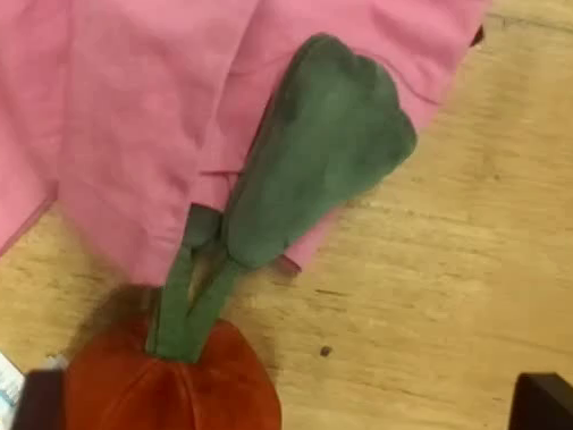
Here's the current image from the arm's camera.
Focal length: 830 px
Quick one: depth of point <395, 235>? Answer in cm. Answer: 34.2 centimeters.
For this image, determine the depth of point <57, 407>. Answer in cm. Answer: 13.3 centimeters.
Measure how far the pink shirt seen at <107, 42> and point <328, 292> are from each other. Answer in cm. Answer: 15.5 centimeters.
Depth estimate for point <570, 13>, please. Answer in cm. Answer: 34.2 centimeters.
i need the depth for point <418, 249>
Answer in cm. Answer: 34.4 centimeters.
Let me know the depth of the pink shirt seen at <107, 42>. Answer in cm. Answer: 22.4 centimeters.
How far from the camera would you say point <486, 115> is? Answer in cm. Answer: 34.3 centimeters.
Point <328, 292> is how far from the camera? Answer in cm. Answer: 34.1 centimeters.
